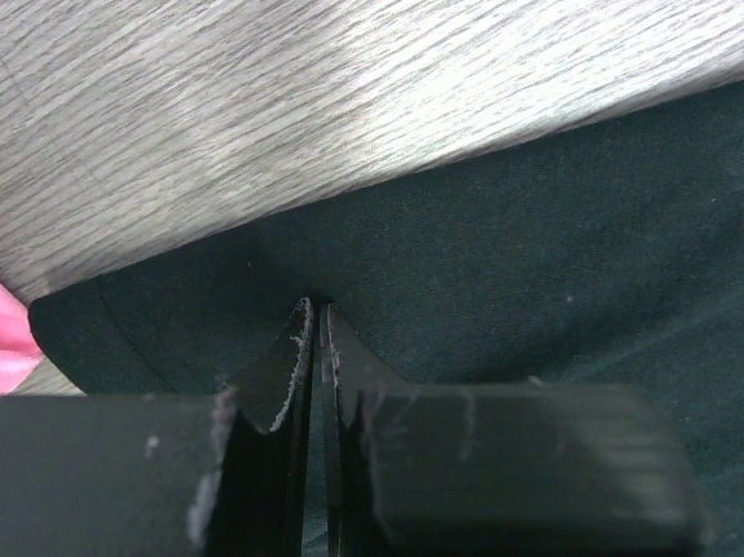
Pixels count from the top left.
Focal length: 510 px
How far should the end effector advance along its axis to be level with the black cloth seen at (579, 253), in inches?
That'd be 0.2 in.
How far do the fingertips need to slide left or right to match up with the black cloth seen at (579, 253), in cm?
For the black cloth seen at (579, 253): 7.1 cm to the right.
